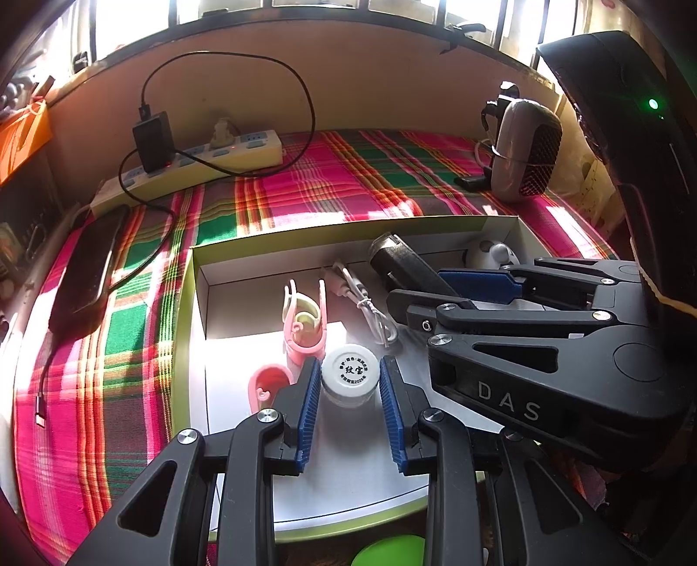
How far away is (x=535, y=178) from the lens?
23.8 cm

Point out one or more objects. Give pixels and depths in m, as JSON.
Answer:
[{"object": "white-capped jar", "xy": [350, 375], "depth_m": 0.113}, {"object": "white box", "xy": [205, 279], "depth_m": 0.153}]

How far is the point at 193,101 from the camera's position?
261mm

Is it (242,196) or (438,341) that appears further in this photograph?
(242,196)

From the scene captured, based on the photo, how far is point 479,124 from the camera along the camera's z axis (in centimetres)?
42.2

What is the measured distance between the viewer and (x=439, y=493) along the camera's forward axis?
4.9 cm

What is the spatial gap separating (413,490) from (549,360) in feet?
0.288

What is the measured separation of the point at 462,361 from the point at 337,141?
36.7cm

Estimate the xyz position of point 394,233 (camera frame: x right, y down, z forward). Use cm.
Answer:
(2.9, -4.0, 16.7)

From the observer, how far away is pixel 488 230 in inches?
7.33

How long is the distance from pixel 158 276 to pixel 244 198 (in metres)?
0.109

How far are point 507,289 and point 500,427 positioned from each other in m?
0.076

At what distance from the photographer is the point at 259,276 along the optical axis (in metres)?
0.165

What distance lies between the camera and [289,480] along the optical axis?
0.099m

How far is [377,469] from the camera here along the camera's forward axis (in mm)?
105

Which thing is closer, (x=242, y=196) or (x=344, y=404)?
(x=344, y=404)

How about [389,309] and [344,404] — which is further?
[389,309]

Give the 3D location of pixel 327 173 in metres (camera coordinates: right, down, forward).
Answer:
(-0.022, -0.132, 0.270)
